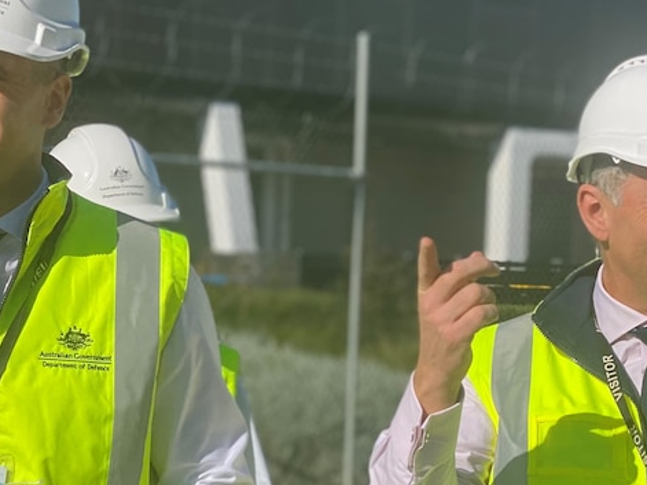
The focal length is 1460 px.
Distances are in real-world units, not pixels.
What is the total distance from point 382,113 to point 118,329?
14872 mm

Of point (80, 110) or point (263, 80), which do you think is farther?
point (263, 80)

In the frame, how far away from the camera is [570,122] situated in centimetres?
1861

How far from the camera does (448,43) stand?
18.4m

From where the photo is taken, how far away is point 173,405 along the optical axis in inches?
99.7

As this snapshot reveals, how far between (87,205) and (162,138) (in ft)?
37.9

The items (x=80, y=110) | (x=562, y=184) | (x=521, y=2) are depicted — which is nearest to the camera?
(x=80, y=110)

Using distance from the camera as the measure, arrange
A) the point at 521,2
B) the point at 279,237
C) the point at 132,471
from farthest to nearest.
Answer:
1. the point at 521,2
2. the point at 279,237
3. the point at 132,471

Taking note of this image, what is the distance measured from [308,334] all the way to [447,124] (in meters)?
5.51

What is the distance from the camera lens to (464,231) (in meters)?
16.2

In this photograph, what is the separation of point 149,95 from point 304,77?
9.16 feet

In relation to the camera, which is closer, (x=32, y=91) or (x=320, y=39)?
(x=32, y=91)

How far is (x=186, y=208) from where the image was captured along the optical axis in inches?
543

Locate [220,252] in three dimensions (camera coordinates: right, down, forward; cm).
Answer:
(-92, 9, 1310)

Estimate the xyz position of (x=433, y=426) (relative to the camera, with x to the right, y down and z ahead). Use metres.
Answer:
(0.19, 0.32, 2.54)

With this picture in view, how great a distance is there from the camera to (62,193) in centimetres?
260

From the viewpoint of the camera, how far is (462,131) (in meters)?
17.4

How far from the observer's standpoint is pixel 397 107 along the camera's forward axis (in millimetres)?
17186

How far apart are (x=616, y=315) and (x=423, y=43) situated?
15.5 metres

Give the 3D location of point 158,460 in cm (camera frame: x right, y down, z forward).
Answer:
(-29, 39, 256)

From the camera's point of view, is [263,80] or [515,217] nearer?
[515,217]

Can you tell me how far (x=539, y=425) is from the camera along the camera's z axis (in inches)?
109

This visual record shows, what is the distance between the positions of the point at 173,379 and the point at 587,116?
1067mm
